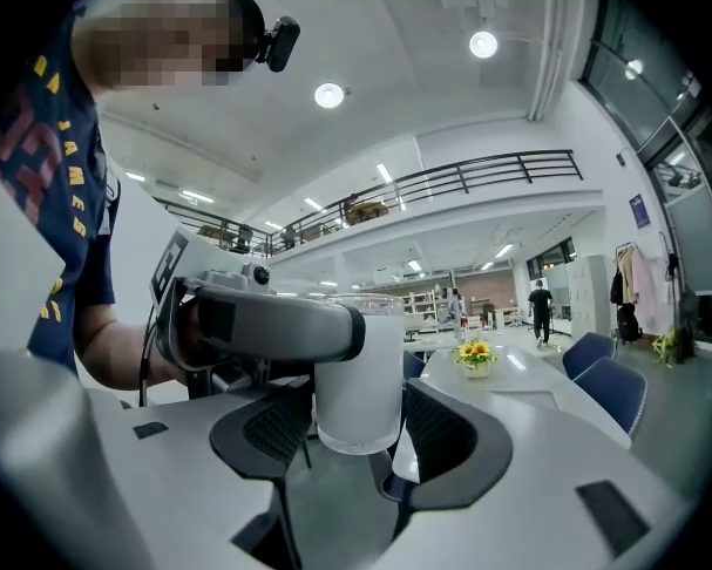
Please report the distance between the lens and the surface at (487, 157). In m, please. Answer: Looks like 2.47 m.
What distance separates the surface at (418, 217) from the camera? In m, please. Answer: 2.87 m, roughly.
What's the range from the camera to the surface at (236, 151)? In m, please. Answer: 3.62 m or so.
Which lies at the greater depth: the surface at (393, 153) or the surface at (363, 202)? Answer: Looks like the surface at (393, 153).
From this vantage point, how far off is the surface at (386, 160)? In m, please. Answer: 4.65 m or so.
